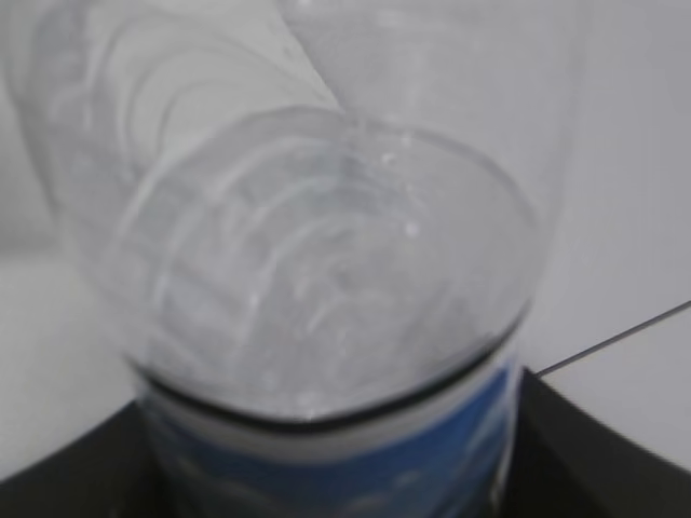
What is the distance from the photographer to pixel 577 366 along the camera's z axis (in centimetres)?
35.7

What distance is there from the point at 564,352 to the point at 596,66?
0.185 meters

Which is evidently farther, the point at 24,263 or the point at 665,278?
the point at 665,278

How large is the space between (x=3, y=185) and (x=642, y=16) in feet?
1.082

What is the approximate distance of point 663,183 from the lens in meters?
0.315

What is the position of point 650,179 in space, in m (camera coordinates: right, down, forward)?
(0.180, -0.036, 0.318)

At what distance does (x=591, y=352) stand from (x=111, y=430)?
33.8 centimetres

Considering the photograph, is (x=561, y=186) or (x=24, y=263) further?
(x=561, y=186)

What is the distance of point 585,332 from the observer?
351mm

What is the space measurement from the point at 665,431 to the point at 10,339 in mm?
363

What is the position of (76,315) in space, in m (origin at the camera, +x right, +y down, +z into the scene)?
(-0.074, 0.021, 0.145)

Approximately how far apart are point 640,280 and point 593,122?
101 millimetres

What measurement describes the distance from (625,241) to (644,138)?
0.062m

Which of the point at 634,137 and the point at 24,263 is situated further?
the point at 634,137

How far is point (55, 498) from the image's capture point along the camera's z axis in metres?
0.063

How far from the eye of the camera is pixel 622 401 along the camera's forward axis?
0.347 meters

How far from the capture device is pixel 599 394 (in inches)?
13.90

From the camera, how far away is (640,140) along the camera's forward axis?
31.8 centimetres

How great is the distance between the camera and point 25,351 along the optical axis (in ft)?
0.425

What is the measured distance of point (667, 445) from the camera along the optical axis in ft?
1.106

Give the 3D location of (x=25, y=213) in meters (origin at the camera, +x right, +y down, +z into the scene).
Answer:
(-0.091, -0.008, 0.151)
